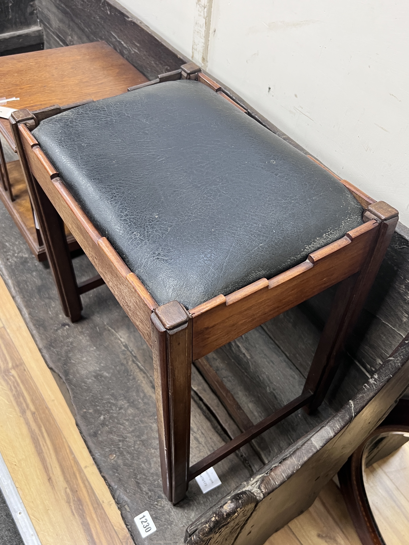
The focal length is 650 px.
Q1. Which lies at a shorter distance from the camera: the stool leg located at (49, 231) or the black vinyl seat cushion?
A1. the black vinyl seat cushion

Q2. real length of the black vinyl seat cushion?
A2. approx. 0.530 m

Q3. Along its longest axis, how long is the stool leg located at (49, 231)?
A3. approx. 0.474 m

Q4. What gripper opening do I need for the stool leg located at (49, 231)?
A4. approx. 0.049 m

